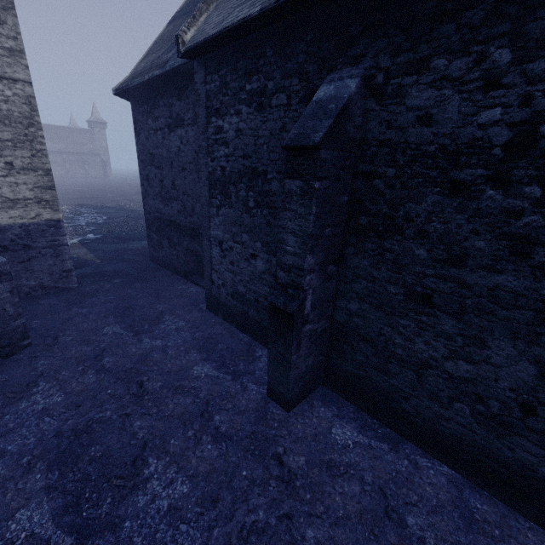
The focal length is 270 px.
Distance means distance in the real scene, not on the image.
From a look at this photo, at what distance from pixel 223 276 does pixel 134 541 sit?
557 centimetres

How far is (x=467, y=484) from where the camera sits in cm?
422

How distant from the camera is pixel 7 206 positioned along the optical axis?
8.41 metres

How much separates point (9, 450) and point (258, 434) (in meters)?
4.04

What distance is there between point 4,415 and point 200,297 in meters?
5.67

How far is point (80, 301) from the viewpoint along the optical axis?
9.27 metres

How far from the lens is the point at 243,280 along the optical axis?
24.0 feet

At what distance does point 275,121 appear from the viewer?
5371mm

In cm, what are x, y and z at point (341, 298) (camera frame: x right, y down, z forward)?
(132, 49, 519)

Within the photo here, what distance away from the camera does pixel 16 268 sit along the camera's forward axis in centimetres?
898

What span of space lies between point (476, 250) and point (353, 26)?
3.65m

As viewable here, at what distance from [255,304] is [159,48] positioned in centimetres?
991

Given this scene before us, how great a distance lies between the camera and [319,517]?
147 inches

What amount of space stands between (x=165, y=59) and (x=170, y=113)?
4.80 feet

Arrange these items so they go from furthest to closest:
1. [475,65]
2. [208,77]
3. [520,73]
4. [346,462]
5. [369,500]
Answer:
[208,77]
[346,462]
[369,500]
[475,65]
[520,73]

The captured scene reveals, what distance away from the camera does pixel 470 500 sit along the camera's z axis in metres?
4.01

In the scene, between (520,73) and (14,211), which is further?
(14,211)

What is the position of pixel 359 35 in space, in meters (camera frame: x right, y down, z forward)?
(1.27, -3.45, 3.96)

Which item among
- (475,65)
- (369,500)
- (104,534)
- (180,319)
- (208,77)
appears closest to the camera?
(475,65)

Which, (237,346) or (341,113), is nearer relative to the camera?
(341,113)

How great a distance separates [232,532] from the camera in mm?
3539

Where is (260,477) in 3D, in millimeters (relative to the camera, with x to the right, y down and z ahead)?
(-190, 3150, 4191)

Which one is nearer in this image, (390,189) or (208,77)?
(390,189)
